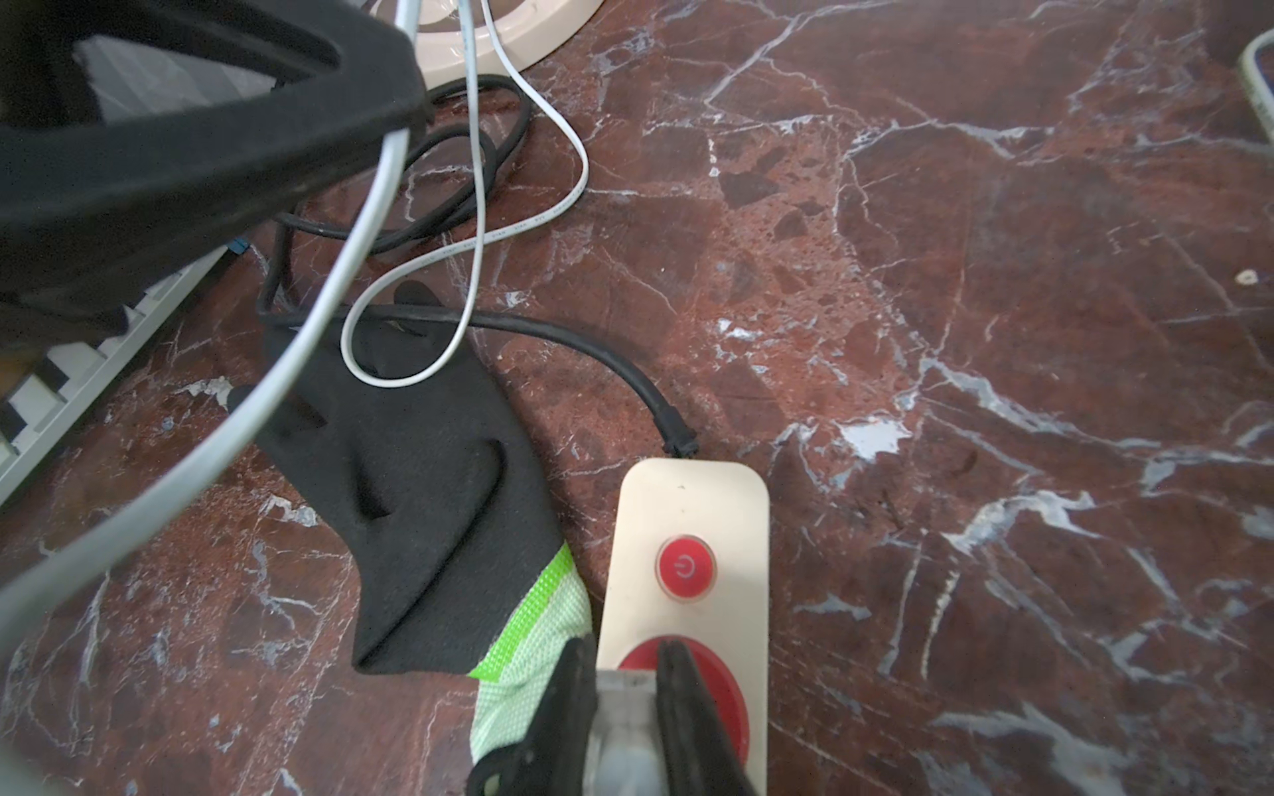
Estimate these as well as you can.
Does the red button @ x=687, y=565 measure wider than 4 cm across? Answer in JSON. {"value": false}
